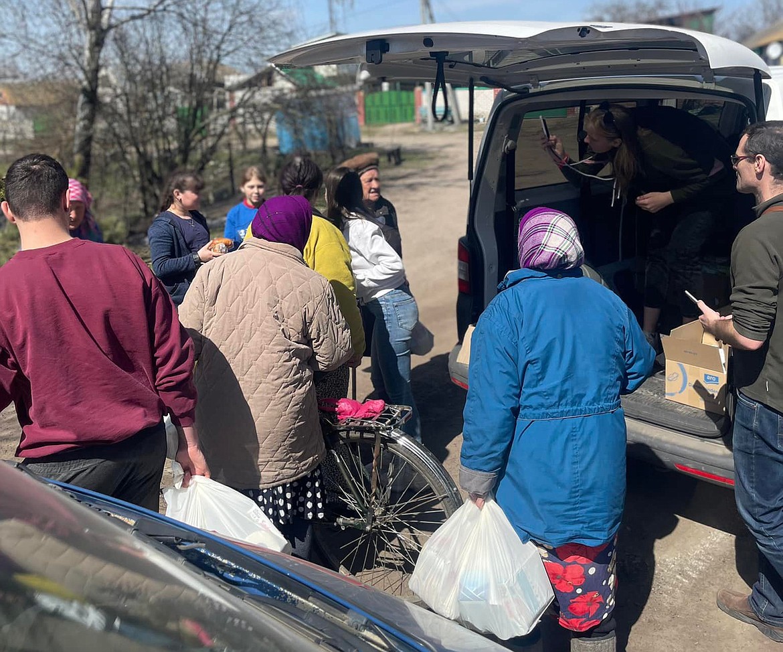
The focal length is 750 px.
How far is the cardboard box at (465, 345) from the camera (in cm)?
408.6
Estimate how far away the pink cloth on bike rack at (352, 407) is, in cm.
333.4
